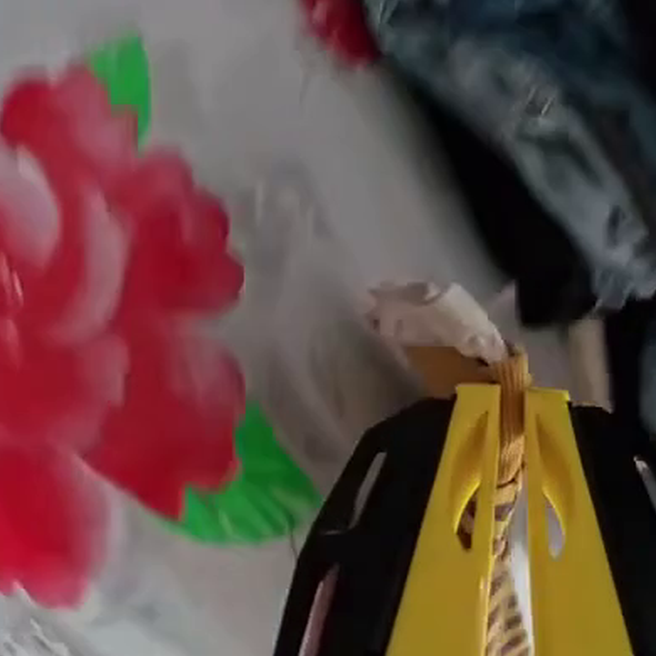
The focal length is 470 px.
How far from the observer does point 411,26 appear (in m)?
0.304

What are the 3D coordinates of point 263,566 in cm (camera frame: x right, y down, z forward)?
(-3.9, 11.3, 22.1)

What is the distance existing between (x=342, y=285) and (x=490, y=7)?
0.614ft

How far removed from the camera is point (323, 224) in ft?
0.959

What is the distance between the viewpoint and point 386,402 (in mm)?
291

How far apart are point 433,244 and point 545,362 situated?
6.97 inches

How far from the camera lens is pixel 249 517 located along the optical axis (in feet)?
0.737

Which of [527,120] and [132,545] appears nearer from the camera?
[132,545]

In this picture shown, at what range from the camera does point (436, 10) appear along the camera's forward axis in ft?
0.934

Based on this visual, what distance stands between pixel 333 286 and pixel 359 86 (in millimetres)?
161

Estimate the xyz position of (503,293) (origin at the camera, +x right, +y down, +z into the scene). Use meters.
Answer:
(0.152, -0.033, 0.398)

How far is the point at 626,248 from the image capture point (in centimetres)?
29.9

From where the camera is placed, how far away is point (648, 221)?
0.935ft

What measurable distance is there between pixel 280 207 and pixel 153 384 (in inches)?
4.74

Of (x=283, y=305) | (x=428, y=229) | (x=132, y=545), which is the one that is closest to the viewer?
(x=132, y=545)

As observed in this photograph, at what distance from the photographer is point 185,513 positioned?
20.9cm

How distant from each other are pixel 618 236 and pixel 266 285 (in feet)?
0.806

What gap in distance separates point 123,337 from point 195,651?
0.141 meters

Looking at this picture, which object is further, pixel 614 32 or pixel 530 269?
pixel 530 269

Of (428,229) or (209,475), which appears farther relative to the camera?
(428,229)

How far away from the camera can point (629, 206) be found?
11.23 inches

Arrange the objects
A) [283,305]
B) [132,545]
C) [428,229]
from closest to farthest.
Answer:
[132,545] → [283,305] → [428,229]

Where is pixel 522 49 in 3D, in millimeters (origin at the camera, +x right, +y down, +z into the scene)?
(103, -176, 250)
